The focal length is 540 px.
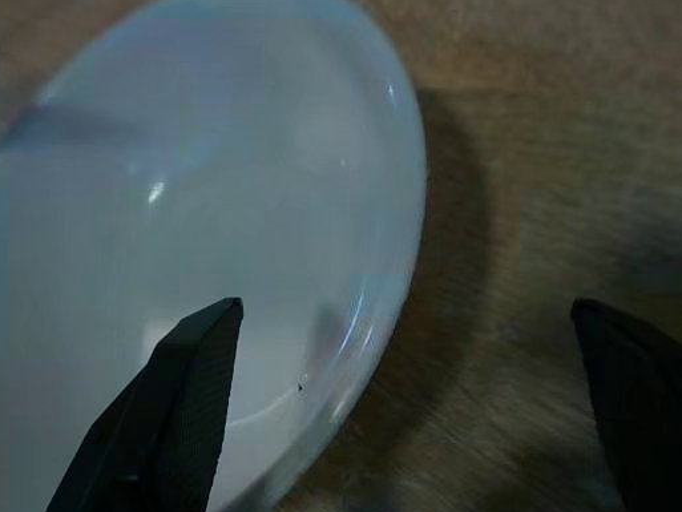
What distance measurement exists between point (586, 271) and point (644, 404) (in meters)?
0.046

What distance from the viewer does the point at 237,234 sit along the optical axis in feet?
0.547

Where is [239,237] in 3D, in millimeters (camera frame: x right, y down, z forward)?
(-31, -6, 166)

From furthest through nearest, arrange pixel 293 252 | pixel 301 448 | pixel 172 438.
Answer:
1. pixel 293 252
2. pixel 301 448
3. pixel 172 438

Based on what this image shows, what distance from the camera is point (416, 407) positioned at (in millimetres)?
126

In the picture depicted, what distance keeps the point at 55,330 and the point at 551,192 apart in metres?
0.154

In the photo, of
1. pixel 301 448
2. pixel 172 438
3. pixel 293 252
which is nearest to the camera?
pixel 172 438

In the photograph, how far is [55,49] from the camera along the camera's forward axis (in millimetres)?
261

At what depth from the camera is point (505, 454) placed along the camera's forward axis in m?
0.115

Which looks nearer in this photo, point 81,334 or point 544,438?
point 544,438

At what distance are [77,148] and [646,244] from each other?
17.8 centimetres

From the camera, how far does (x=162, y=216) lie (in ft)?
0.594

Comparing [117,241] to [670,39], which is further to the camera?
[117,241]

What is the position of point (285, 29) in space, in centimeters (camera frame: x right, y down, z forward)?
(-1.5, -6.2, 14.7)

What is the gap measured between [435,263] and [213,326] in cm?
6.5

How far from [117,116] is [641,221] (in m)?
0.165

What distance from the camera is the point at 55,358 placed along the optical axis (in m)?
0.168

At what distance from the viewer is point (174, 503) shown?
7.3 centimetres

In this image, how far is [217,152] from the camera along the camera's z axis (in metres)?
0.177

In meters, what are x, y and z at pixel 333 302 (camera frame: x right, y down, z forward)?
(-0.002, 0.012, 0.142)

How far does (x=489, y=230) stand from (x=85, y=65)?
0.145 m

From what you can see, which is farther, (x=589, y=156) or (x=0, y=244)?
(x=0, y=244)

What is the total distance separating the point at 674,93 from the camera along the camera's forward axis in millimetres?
122
